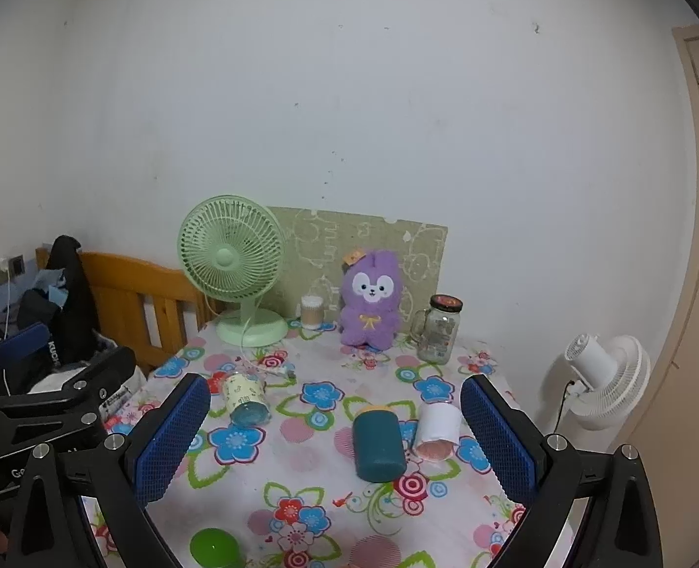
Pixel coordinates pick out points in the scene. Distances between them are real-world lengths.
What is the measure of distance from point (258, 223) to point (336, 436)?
38.5cm

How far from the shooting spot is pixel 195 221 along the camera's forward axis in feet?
1.68

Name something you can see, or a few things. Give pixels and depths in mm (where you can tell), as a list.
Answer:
- dark teal cup (378, 446): 345 mm
- pale yellow printed cup (245, 395): 395 mm
- green desk fan (234, 274): 538 mm
- green cup (216, 553)
- white fan (603, 377)
- floral tablecloth (318, 475): 342 mm

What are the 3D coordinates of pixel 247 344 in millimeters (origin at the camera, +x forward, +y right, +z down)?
(630, -225, 133)

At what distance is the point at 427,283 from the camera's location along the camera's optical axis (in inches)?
29.02

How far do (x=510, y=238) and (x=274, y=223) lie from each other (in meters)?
0.57

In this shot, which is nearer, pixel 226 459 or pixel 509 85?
pixel 226 459

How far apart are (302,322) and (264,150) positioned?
1.435ft

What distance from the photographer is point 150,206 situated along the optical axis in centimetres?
71.6

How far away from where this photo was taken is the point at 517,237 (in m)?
0.68

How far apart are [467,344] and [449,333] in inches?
6.51

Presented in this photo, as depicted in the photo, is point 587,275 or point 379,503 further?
point 587,275

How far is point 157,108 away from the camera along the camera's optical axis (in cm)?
62.5

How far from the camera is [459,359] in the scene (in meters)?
0.66

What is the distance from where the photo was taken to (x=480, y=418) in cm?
9.0

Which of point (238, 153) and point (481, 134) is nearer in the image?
point (481, 134)

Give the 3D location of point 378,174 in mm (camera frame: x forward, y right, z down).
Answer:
(666, 69, -253)

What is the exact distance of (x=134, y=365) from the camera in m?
0.14
